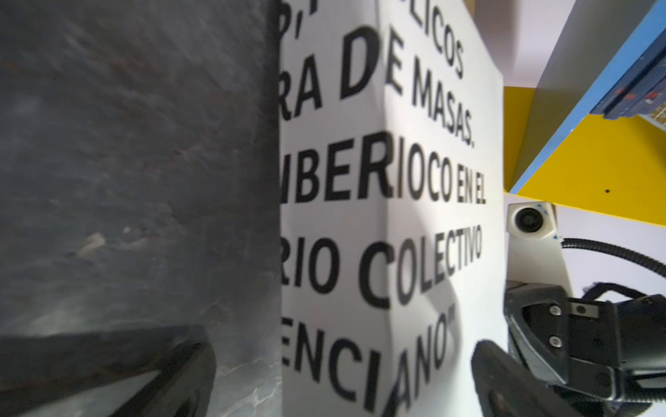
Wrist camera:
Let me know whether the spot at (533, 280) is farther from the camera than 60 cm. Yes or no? No.
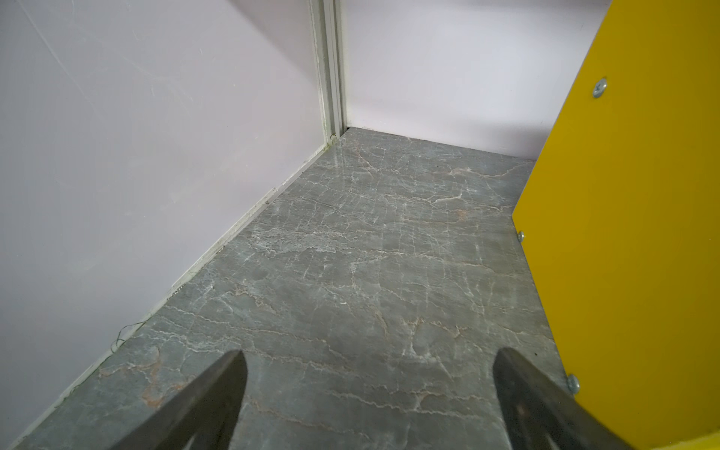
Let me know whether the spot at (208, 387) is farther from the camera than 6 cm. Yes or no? Yes.
